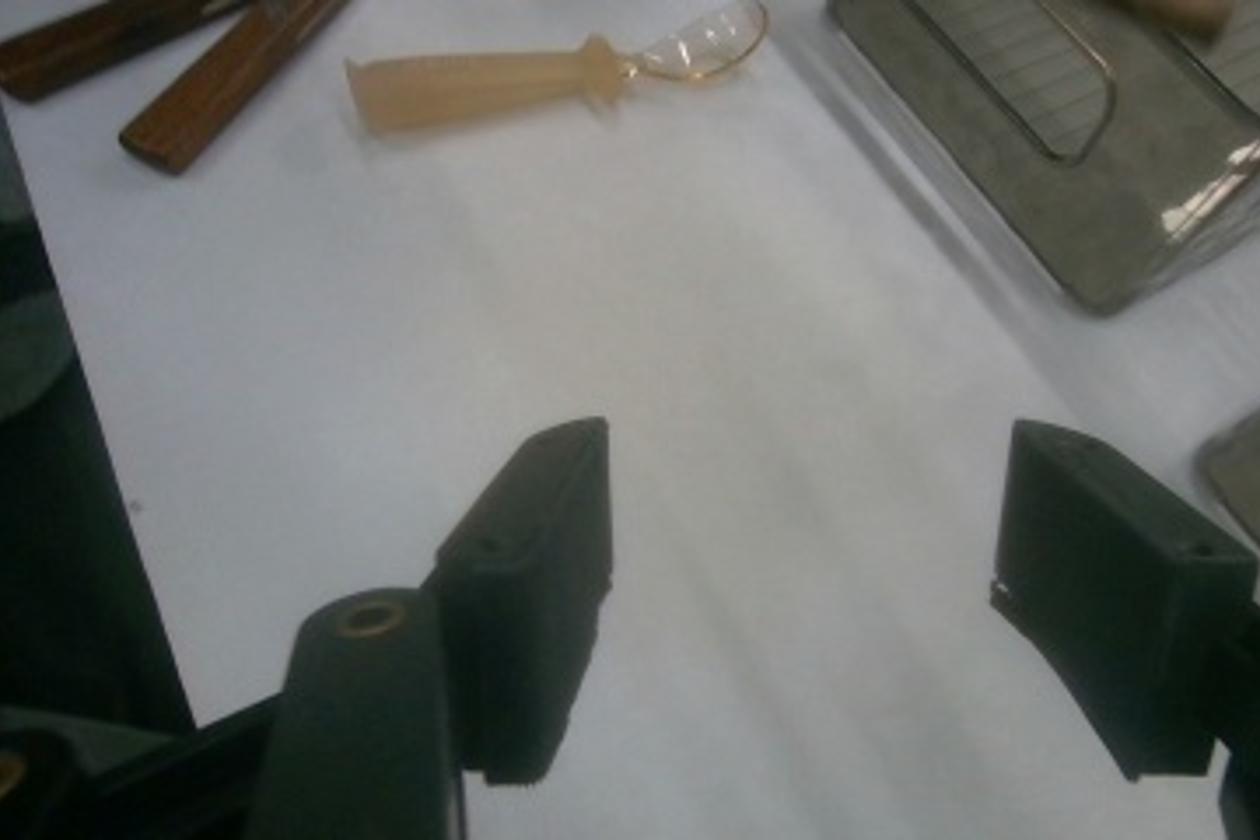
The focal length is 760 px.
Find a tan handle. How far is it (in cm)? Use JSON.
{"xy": [414, 92], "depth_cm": 22.2}
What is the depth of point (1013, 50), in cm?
20.2
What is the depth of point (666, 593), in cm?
18.3
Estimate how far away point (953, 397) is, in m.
0.21
